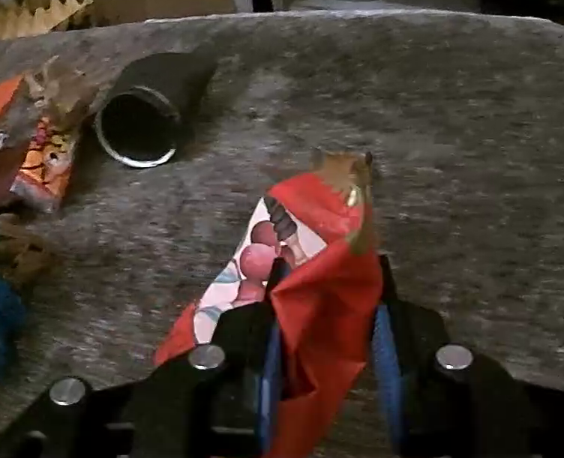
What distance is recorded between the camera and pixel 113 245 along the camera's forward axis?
0.833 feet

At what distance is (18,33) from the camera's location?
68.8 cm

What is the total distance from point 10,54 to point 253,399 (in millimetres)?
535

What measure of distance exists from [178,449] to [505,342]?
0.165m

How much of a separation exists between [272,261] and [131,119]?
200 mm

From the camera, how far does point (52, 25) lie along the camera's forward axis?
697mm

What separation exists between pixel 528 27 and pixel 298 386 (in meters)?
0.404

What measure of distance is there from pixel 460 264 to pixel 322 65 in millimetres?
212

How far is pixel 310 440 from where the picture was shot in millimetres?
105

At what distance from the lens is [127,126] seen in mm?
282

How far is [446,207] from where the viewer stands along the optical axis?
24.0cm

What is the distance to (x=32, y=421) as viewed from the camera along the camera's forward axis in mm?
64

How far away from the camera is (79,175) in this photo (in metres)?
0.301

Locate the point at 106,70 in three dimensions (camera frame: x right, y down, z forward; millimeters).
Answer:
(-166, -140, 389)

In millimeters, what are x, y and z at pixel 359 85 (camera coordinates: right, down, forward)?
(57, -106, 328)

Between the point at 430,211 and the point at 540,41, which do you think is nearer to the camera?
the point at 430,211

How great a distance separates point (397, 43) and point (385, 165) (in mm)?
156

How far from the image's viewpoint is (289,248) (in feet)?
0.408

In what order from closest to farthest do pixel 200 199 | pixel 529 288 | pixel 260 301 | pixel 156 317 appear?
pixel 260 301 → pixel 529 288 → pixel 156 317 → pixel 200 199

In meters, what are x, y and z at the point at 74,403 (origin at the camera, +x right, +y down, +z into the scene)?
(-0.035, 0.031, 0.069)

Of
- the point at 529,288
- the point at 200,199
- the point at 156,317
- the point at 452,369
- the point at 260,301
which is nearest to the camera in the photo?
the point at 452,369

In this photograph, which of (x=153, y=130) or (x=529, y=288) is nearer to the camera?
(x=529, y=288)

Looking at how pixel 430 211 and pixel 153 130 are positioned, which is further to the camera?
pixel 153 130
